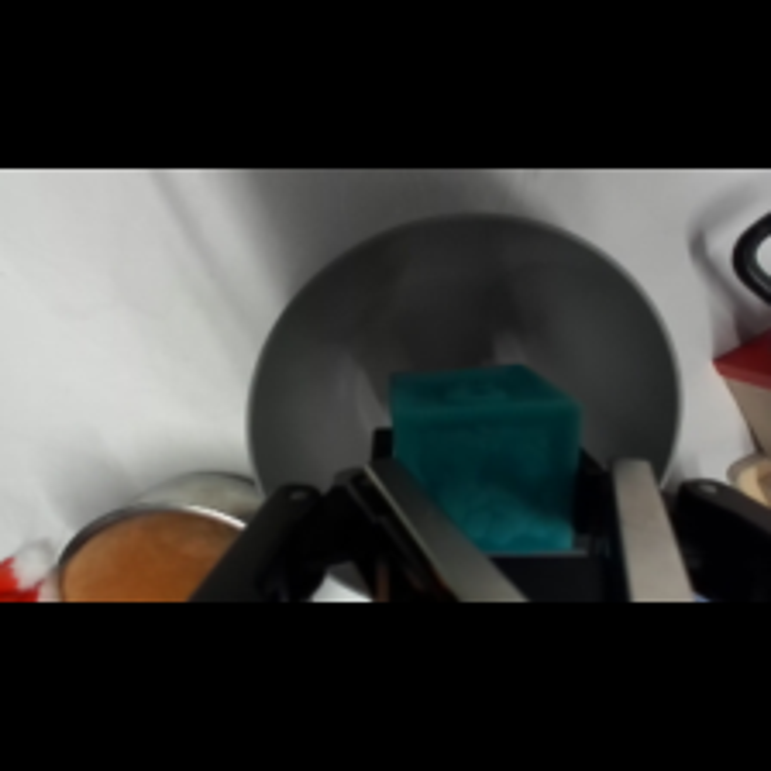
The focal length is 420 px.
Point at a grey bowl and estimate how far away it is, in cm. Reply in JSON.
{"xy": [328, 345], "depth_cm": 19.2}
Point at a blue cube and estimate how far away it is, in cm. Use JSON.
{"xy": [483, 438], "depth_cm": 11.8}
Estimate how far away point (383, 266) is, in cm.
16.9
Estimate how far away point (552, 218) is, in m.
0.195
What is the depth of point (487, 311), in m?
0.205
